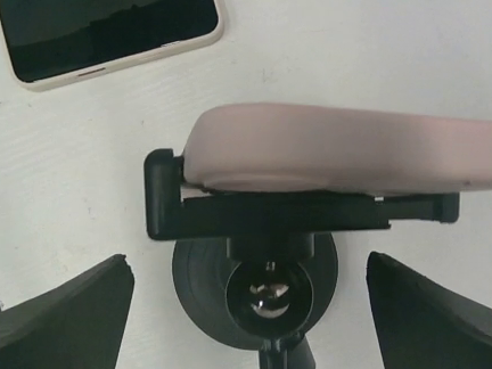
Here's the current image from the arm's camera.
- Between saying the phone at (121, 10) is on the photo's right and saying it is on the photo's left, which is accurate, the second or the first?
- The second.
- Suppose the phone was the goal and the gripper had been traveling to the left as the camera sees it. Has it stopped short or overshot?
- Stopped short.
